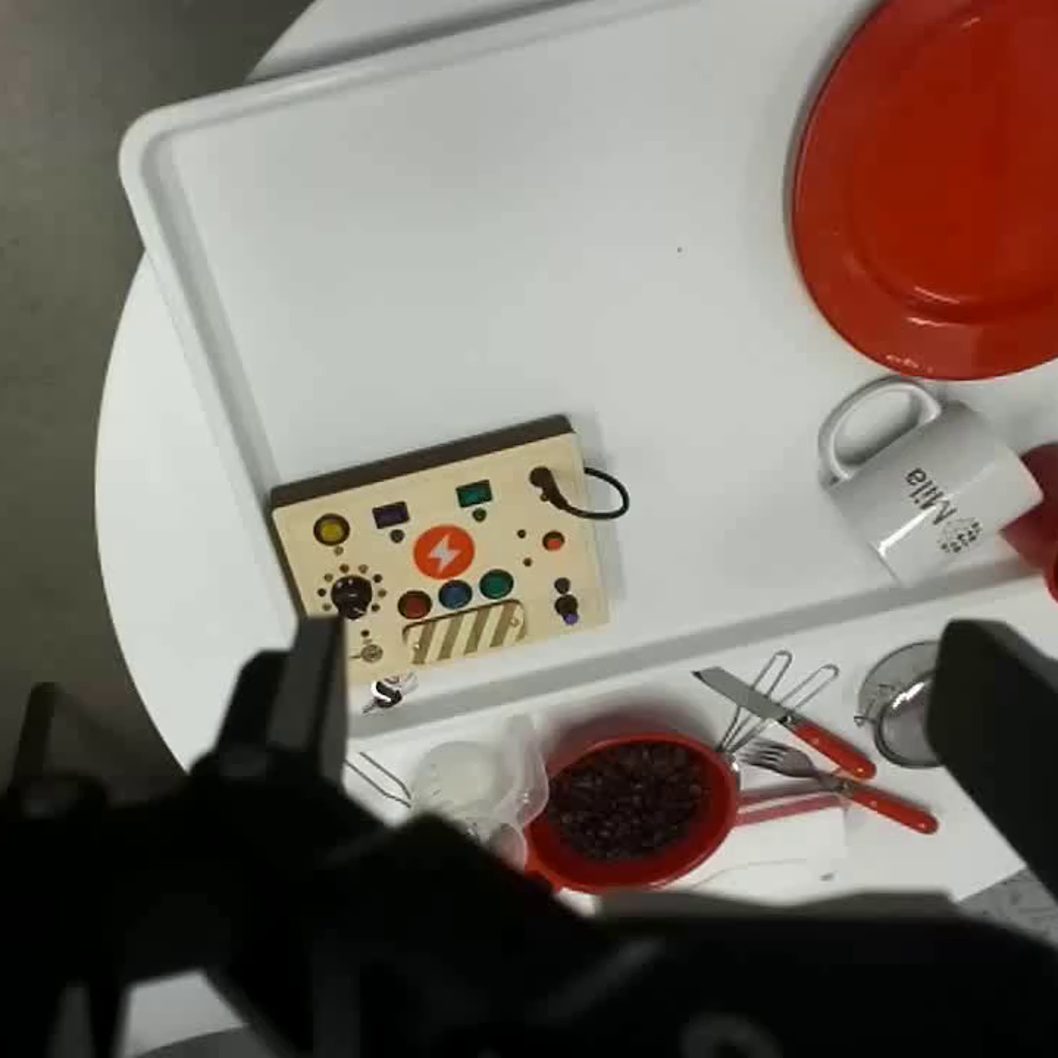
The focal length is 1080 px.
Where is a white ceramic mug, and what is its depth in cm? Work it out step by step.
Position in the image: (942, 487)
Edges: (859, 391), (975, 546)
Size in pixels = √((975 - 859)² + (546 - 391)²) = 194 px
True size ≈ 12.0 cm
Distance = focal length × true size / size in pixels = 1080 × 12.0 / 194 = 66.8 cm
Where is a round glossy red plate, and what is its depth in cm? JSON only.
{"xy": [1021, 137], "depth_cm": 61.8}
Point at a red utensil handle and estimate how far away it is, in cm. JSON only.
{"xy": [813, 732], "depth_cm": 83.7}
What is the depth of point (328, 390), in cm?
66.2
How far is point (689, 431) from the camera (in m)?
0.699
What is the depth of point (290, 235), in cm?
61.2
